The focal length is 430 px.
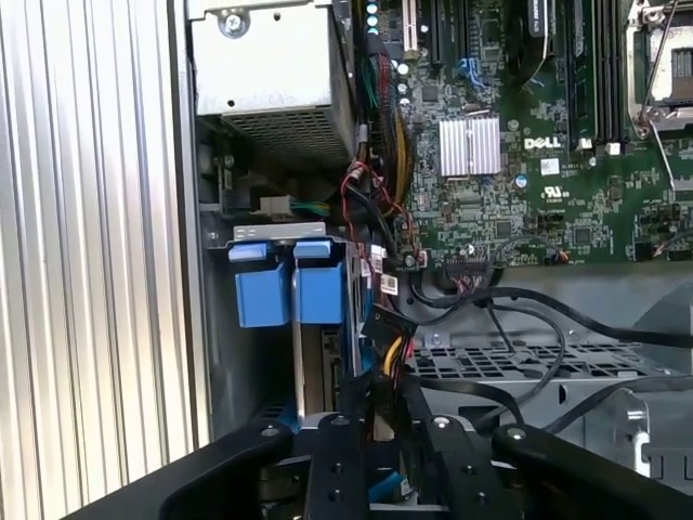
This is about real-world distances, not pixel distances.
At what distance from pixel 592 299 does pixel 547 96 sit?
16.0 centimetres

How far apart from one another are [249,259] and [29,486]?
14.46 inches

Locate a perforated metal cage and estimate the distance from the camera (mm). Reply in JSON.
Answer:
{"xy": [520, 363], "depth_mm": 285}

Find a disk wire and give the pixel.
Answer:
[394, 351]

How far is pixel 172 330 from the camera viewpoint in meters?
0.37

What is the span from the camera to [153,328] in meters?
0.37

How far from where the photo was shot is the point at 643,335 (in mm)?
271

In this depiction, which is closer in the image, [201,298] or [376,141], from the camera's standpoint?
[201,298]

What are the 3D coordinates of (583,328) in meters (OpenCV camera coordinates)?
(0.183, 0.048, 0.328)

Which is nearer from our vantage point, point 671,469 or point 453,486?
point 453,486

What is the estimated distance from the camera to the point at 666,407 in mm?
241

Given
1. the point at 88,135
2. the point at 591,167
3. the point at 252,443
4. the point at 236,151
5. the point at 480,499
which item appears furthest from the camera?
the point at 88,135

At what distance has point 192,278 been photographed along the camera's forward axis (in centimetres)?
19.7

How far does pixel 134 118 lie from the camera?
369 mm

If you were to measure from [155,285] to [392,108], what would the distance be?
0.819 feet

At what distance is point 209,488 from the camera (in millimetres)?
87

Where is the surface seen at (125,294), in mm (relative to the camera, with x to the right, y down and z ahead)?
(-193, 25, 373)

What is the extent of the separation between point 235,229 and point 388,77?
136 millimetres

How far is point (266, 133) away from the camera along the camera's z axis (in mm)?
228
